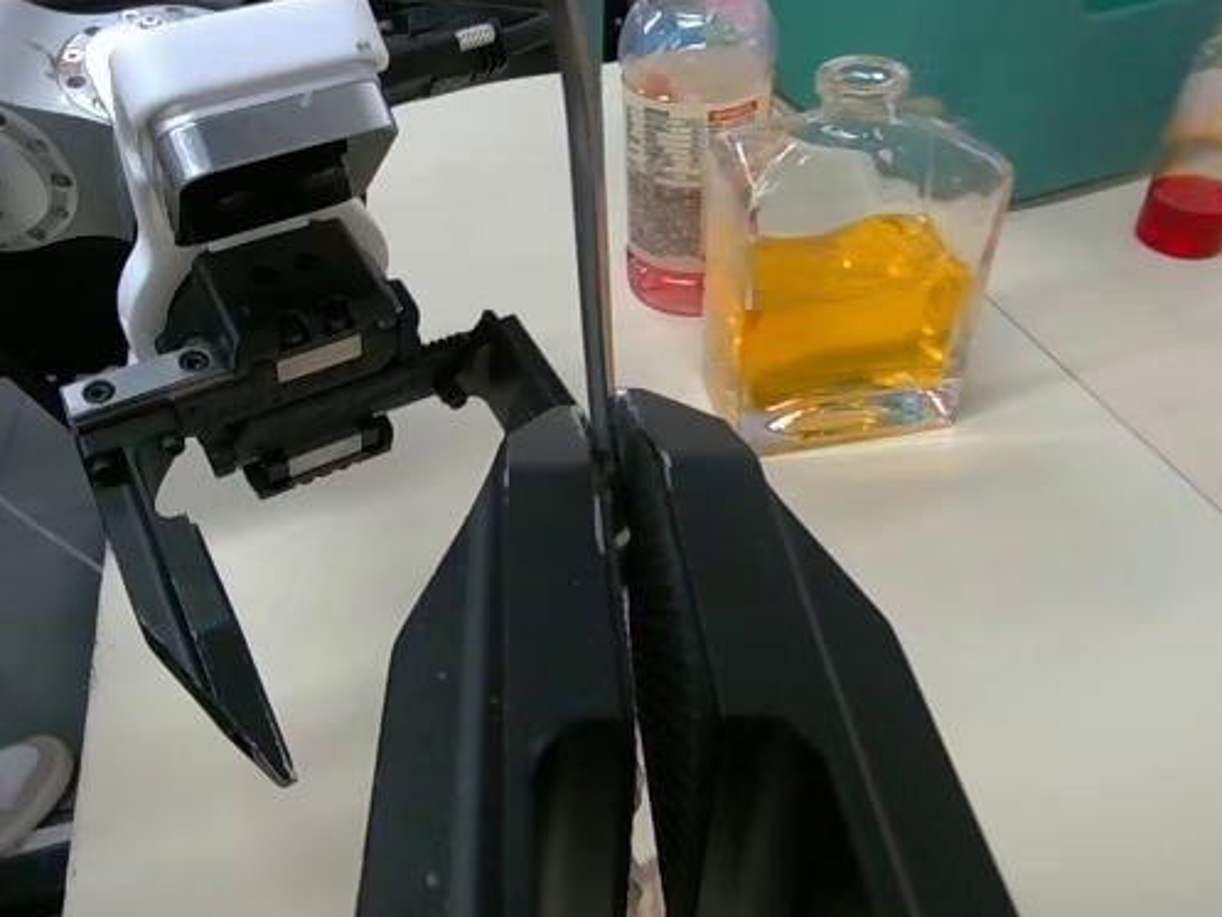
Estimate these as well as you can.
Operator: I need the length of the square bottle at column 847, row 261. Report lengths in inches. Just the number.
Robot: 5.6
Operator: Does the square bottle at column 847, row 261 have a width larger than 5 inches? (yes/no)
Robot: no
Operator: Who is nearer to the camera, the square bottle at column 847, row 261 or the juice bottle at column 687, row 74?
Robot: square bottle
